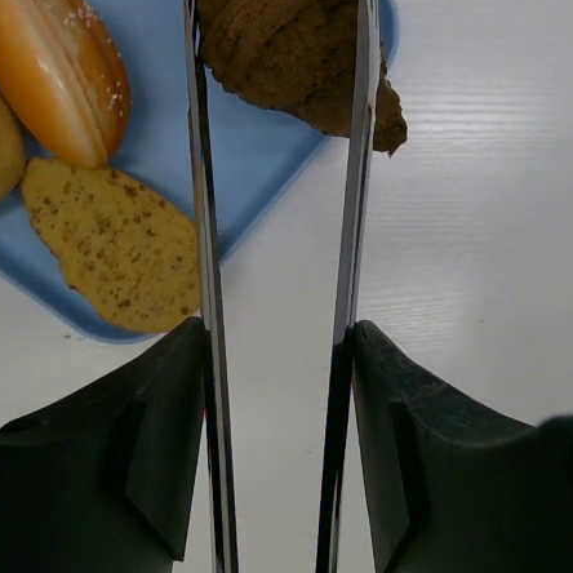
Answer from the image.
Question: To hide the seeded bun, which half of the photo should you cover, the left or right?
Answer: left

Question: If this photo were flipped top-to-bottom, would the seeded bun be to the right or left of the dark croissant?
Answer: left

